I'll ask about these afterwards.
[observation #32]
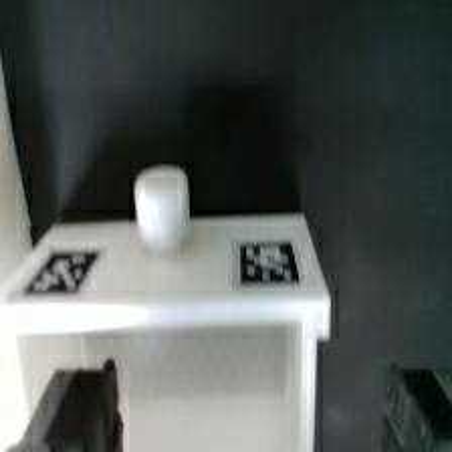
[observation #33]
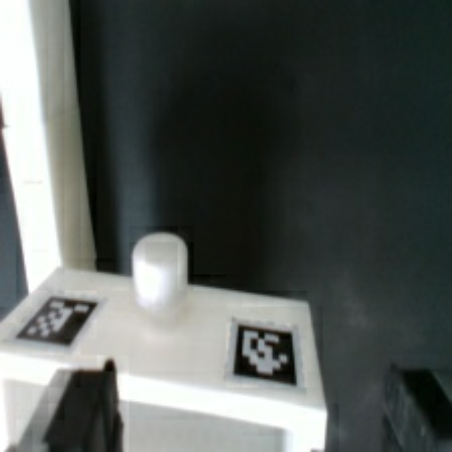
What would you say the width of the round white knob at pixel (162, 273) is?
Probably around 1.7 cm.
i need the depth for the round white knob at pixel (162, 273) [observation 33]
I'd say 10.3 cm.
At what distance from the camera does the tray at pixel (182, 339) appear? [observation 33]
The tray at pixel (182, 339) sits about 11.2 cm away.
